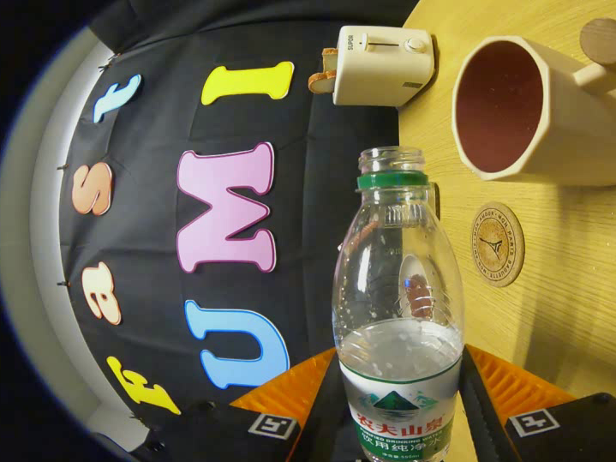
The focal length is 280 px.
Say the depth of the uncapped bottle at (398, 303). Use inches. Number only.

4

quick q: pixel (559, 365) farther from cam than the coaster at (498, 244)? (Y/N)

N.

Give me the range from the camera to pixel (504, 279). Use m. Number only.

0.22

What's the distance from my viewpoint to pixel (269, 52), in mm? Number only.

726

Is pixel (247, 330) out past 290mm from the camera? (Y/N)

Y.

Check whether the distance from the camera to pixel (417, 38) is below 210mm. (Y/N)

N.

